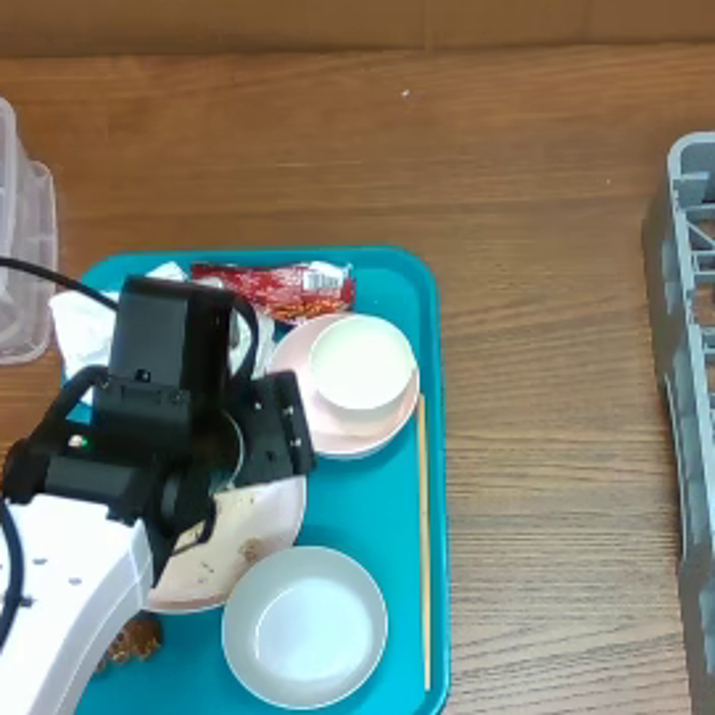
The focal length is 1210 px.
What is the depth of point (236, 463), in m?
0.706
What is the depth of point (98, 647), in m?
0.530
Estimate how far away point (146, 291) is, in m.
0.600
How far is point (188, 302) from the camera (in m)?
0.601
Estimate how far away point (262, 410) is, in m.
0.730
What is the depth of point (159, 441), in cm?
56.5
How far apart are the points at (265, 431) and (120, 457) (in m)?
0.182
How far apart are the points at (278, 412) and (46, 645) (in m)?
0.273
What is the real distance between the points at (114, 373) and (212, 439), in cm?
7.2
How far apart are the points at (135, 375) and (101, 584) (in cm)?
13.2
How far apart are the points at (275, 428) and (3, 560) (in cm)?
24.3
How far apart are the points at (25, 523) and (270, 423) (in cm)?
22.6
